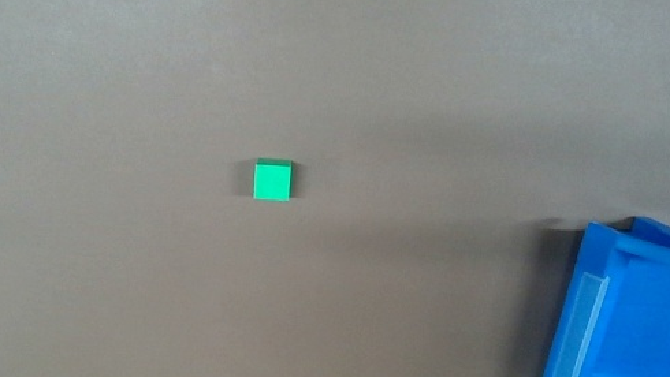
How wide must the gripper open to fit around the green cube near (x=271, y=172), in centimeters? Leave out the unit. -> 3.5
